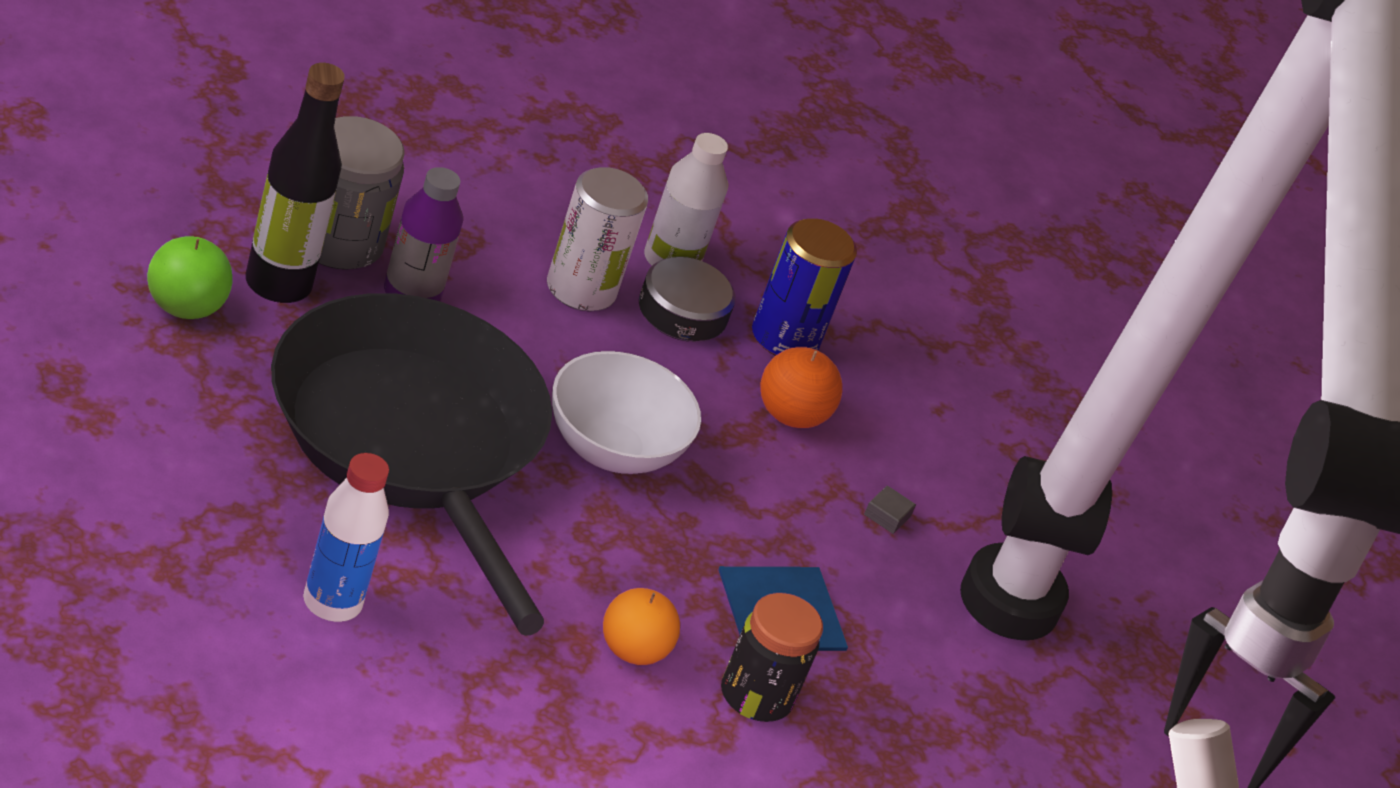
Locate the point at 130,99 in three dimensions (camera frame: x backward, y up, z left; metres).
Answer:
(-2.740, 0.272, 0.527)

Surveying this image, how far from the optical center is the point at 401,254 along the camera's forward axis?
2.600 metres

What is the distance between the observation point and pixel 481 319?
8.452 ft

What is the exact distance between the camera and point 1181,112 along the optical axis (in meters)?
3.204

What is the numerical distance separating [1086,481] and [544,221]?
2.070ft

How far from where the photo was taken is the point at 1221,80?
128.87 inches

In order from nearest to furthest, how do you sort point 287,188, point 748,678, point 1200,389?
point 748,678 → point 287,188 → point 1200,389

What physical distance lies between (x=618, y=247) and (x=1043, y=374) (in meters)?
0.444

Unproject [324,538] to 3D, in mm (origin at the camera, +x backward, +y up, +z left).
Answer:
(-2288, -112, 290)

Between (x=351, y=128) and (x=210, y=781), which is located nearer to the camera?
(x=210, y=781)

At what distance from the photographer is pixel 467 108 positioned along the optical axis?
2868 millimetres

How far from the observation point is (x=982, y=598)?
2.513 meters

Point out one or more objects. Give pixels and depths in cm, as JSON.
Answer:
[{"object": "jar", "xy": [772, 657], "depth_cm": 232.5}]

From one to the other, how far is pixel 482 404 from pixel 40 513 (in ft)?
1.343

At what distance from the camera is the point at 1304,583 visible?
183.6 centimetres

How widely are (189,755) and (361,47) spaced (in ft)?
3.033

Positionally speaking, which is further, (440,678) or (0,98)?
(0,98)

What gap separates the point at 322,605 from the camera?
232.5 cm
